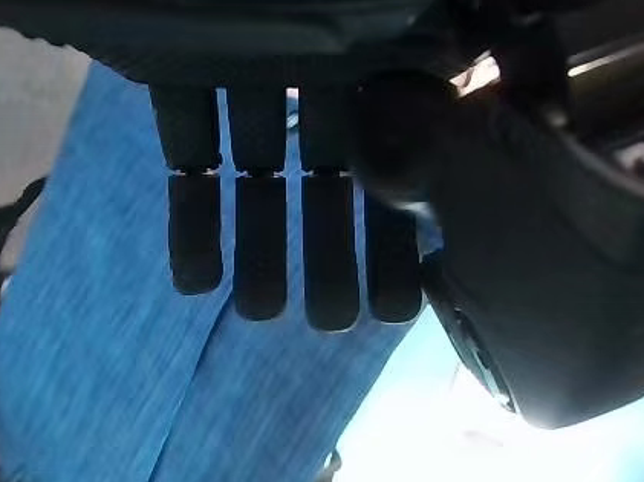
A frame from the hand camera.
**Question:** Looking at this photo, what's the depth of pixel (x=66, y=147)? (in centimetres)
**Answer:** 27.9 centimetres

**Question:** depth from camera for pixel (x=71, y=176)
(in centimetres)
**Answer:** 27.5 centimetres

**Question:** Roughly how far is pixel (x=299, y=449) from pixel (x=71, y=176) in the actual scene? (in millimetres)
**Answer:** 209 millimetres

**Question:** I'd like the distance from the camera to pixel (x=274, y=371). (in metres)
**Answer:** 0.191 metres

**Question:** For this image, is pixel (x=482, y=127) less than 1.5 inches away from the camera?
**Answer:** No

